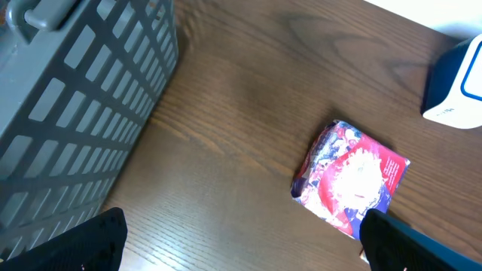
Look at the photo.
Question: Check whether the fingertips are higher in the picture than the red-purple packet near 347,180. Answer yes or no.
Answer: No

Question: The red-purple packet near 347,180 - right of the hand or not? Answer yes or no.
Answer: Yes

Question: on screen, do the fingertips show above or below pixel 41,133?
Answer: Below

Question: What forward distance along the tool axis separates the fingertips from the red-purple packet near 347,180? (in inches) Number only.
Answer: 7.6

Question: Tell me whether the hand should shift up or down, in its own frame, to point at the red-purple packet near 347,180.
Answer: down

